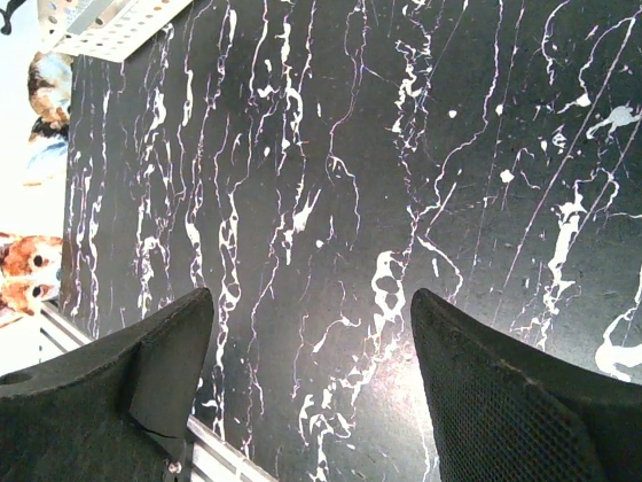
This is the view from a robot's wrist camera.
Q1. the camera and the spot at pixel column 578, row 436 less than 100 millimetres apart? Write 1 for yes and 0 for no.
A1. 1

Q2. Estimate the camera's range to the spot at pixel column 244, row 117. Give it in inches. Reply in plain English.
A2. The z-distance from the camera to the spot at pixel column 244, row 117 is 14.8 inches.

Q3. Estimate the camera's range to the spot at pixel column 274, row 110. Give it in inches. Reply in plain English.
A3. Measured from the camera, the spot at pixel column 274, row 110 is 13.8 inches away.

